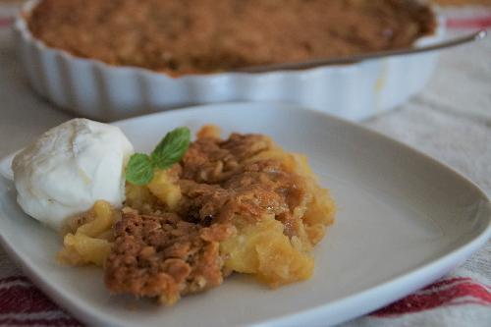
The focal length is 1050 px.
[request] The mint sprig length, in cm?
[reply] Roughly 3 centimetres.
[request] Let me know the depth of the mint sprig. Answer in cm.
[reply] Roughly 45 centimetres.
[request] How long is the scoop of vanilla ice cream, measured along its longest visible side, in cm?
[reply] Roughly 5 centimetres.
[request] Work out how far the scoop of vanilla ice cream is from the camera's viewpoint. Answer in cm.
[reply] Roughly 42 centimetres.
